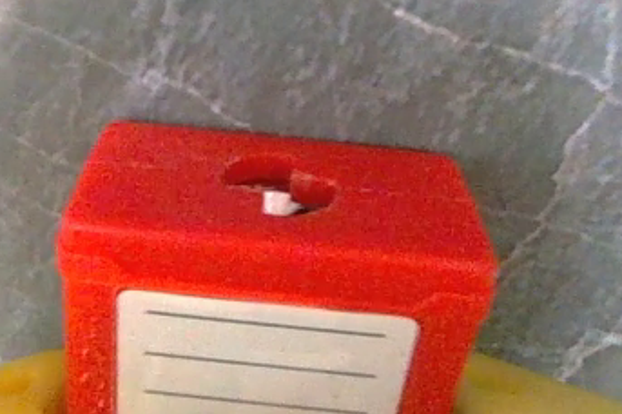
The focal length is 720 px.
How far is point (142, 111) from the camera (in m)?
0.078
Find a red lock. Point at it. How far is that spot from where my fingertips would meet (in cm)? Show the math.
Where the fingertips would meet: pixel (243, 382), depth ≈ 9.4 cm
Red lock: pixel (276, 296), depth ≈ 6.7 cm
Forward = object depth - fingertip depth = 6.7 - 9.4 = -2.7 cm
Right of the fingertips ≈ 0.3 cm
Down from the fingertips ≈ -1.8 cm
Distance = sqrt(forward^2 + right^2 + down^2) = sqrt((-2.7)^2 + 0.3^2 + (-1.8)^2) = 3.3 cm
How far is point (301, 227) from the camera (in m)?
0.067
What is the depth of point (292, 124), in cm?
7.7
